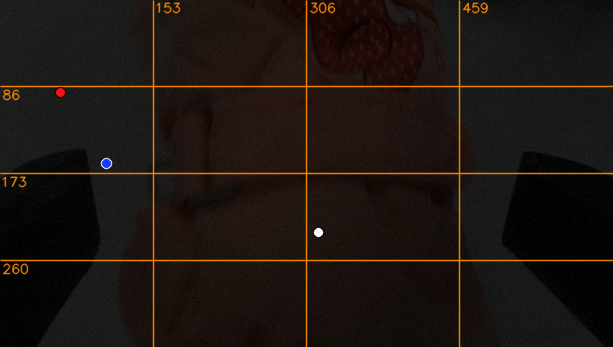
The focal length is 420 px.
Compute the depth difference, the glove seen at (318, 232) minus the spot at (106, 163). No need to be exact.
-3in
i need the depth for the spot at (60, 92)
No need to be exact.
7in
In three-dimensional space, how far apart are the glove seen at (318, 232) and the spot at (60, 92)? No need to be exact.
6in
